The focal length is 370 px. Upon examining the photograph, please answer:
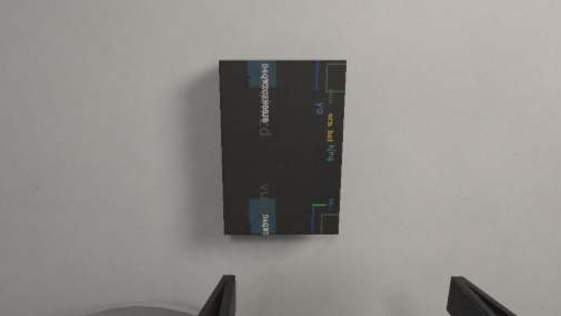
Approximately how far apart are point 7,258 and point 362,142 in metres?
0.209

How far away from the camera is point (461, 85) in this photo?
0.196 metres

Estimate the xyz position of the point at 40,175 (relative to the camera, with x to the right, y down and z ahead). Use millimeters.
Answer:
(-129, 9, 196)

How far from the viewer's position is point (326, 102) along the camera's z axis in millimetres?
173

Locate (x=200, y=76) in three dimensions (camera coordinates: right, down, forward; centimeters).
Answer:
(-4.1, -4.1, 18.9)

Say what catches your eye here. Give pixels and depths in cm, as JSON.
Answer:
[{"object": "box", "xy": [282, 145], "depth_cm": 17.6}]

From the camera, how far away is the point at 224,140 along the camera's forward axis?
0.175 metres

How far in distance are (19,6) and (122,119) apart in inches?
2.79

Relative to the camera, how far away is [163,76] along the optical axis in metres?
0.188

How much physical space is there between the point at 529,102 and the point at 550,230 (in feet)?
0.248

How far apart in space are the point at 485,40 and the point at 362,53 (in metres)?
0.062

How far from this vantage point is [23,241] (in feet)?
0.667

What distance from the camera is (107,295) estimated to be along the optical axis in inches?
8.38

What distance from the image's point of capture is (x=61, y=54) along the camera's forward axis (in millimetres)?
183

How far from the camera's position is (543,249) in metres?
0.219
